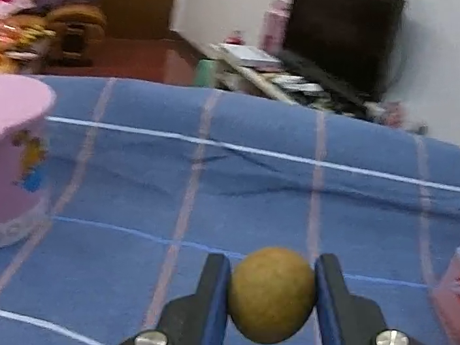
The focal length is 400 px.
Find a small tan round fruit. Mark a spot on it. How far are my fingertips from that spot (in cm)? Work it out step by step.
Where the fingertips would meet: at (269, 270), depth ≈ 13.1 cm
Small tan round fruit: at (273, 283), depth ≈ 10.5 cm
Ahead = object depth - fingertip depth = 10.5 - 13.1 = -2.6 cm
Right of the fingertips ≈ 0.1 cm
Down from the fingertips ≈ -0.3 cm
Total distance = √(ahead² + right² + down²) = √((-2.6)² + 0.1² + (-0.3)²) = 2.6 cm
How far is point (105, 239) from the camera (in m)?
0.233
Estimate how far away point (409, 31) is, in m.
1.553
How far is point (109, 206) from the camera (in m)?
0.261
